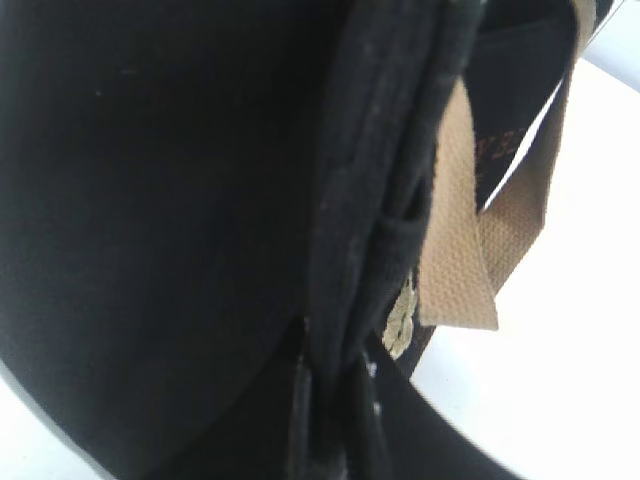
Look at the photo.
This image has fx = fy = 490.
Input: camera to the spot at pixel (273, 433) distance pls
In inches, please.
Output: 2.8
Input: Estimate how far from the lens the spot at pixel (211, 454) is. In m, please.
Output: 0.065
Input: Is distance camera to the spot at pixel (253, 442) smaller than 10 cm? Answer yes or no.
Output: Yes
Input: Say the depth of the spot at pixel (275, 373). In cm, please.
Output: 9.1
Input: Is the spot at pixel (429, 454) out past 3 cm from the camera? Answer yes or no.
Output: Yes
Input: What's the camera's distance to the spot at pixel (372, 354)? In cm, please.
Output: 9.5
